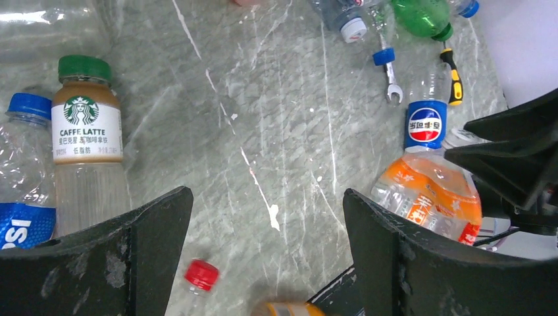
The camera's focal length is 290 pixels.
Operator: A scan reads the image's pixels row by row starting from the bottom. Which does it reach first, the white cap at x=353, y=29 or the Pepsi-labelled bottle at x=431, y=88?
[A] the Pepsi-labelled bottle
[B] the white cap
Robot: A
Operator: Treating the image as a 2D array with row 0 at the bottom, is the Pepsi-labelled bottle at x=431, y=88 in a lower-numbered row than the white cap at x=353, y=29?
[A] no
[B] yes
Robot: B
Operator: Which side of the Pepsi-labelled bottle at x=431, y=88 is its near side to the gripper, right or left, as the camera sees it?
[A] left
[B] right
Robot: A
